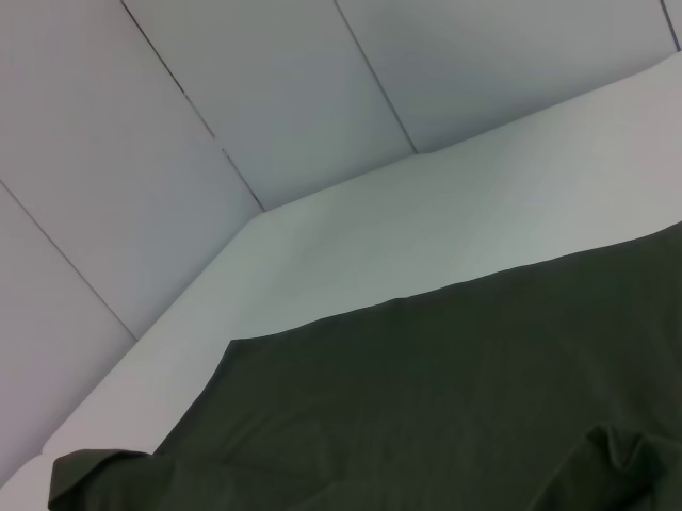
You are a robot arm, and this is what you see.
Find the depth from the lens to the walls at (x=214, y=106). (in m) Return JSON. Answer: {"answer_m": 1.183}
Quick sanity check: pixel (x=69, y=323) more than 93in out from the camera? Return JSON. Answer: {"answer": false}
